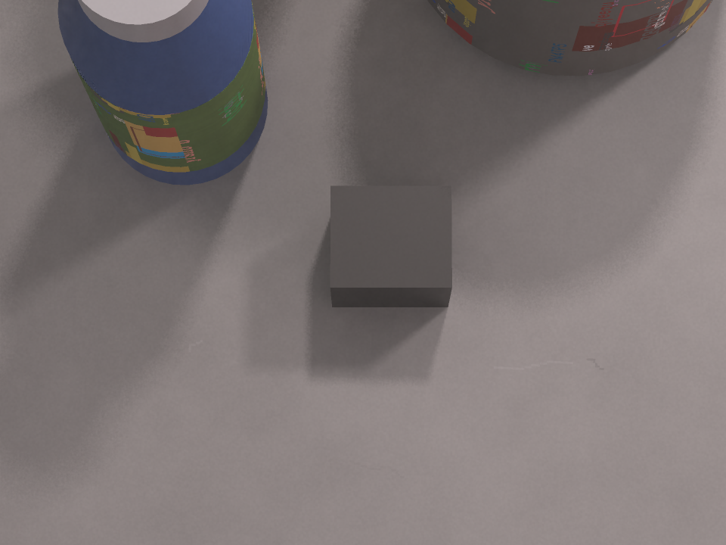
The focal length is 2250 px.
Q1. If I'm looking through this camera, how far away is the spot at (376,493), in cm? A rough figure will do.
A1. 56 cm

Q2. Which is closest to the camera between the spot at (196,49) and the spot at (425,524)?
A2. The spot at (196,49)

Q3. The spot at (91,116) — depth, in cm? A rough figure will do.
A3. 58 cm

Q4. How far is the spot at (89,74) located from the block near (391,246), in cm? A rough figure will do.
A4. 9 cm

Q5. Tell me the distance from the camera to the block near (391,246). Use cm. A rough figure will do.
A5. 55 cm

Q6. What depth would a depth sensor at the camera report for the spot at (365,250), in cm? A rough figure will do.
A6. 55 cm

Q7. Need depth of the spot at (89,74) from the camera. Use cm. A rough figure will do.
A7. 50 cm

